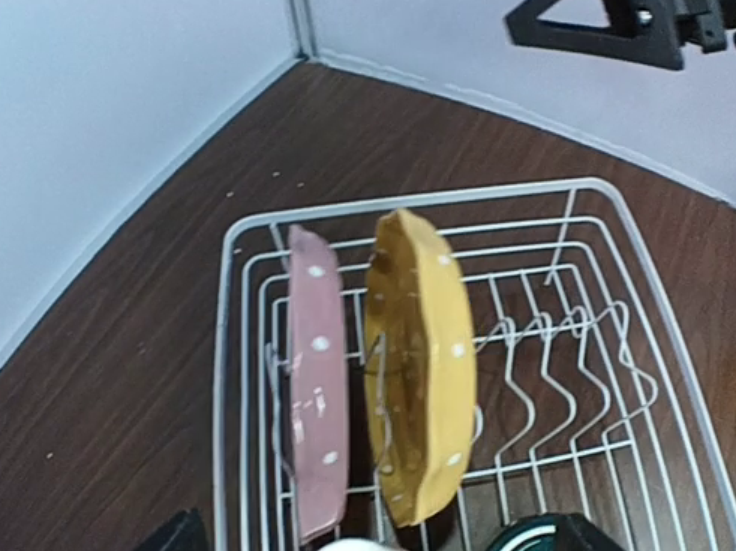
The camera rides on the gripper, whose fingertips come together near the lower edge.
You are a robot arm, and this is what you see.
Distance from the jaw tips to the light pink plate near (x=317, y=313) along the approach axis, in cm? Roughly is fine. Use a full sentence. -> The forward offset of the light pink plate near (x=317, y=313) from the gripper's fingertips along the gripper's pointing direction is 14 cm.
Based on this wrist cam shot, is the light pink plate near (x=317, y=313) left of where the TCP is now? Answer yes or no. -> yes
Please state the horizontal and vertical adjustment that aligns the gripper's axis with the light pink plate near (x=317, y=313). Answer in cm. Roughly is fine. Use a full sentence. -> In the tool frame, pointing the fingers straight at the light pink plate near (x=317, y=313) calls for a shift of 3 cm to the left and 2 cm down.
